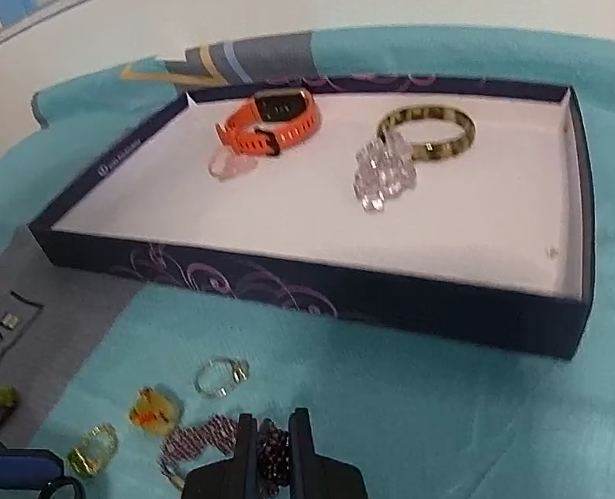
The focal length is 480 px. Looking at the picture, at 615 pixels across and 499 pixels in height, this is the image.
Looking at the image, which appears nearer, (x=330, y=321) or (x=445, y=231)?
(x=330, y=321)

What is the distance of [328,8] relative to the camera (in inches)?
14.88

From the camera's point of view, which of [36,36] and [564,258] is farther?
[36,36]

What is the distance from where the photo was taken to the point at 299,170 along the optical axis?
0.287m

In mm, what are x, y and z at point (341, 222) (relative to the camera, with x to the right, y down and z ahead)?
(17, -14, 239)

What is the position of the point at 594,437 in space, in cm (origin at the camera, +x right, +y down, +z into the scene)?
(9.6, 5.7, 12.6)

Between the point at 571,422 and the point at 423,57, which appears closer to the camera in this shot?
the point at 571,422

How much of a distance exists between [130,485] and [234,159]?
0.220m

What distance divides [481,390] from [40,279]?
0.851 feet

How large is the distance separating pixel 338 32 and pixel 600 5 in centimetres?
21.9

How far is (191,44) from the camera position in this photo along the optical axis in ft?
1.500

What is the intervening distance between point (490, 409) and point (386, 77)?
23.3cm

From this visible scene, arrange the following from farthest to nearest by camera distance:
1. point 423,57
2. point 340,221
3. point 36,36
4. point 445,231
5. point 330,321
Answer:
point 36,36 > point 423,57 > point 340,221 > point 445,231 > point 330,321

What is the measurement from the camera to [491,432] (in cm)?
13.8

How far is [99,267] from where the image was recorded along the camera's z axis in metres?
0.250

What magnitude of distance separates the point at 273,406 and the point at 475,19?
327mm

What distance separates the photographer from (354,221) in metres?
0.236

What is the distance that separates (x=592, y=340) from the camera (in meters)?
0.155

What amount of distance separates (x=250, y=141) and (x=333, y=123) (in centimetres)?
6.1

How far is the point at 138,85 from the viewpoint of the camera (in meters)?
0.489

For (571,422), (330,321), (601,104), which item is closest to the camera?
(571,422)

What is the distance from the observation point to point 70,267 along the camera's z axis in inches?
10.56

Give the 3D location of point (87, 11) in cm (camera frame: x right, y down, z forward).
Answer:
(-25.1, -29.4, 47.2)
